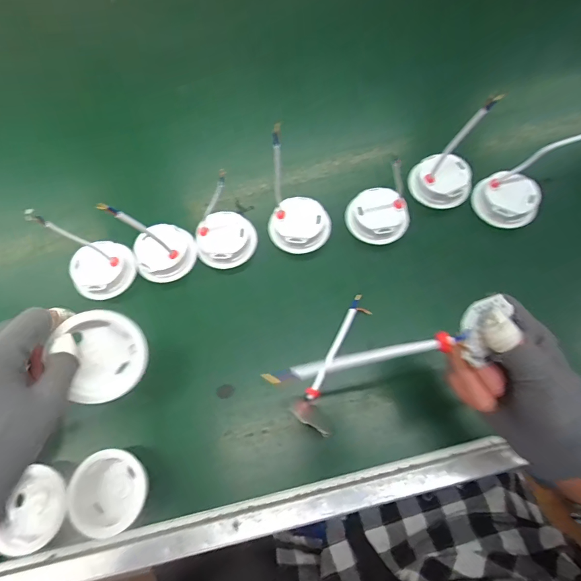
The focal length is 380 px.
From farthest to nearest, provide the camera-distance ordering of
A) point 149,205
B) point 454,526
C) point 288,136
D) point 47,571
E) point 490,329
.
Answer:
1. point 149,205
2. point 288,136
3. point 454,526
4. point 47,571
5. point 490,329

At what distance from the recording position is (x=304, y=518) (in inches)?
13.89

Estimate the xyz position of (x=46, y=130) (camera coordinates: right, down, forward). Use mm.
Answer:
(-377, -247, 586)

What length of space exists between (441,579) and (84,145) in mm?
770

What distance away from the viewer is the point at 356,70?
548 mm

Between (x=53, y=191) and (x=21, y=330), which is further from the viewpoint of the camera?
(x=53, y=191)

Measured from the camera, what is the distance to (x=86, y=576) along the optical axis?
34.6 cm

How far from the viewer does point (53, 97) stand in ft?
1.922

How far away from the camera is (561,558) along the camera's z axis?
422mm

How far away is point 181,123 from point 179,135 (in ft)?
0.063

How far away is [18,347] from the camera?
24.5cm

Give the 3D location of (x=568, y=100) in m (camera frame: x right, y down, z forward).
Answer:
(0.479, -0.327, 0.655)

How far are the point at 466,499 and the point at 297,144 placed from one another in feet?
1.697

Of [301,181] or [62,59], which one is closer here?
[301,181]

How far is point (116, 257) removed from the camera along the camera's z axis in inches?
17.21

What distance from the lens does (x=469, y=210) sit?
48.5cm

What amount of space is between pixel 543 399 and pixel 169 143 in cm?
58.2

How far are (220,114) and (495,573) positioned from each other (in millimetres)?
697

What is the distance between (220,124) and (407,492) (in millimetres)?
542

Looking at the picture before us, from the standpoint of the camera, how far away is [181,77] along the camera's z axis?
0.590 metres

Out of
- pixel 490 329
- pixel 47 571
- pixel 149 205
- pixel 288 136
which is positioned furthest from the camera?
pixel 149 205

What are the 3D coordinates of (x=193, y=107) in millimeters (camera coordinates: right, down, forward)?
(-151, -283, 589)

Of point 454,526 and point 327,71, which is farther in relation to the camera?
point 327,71
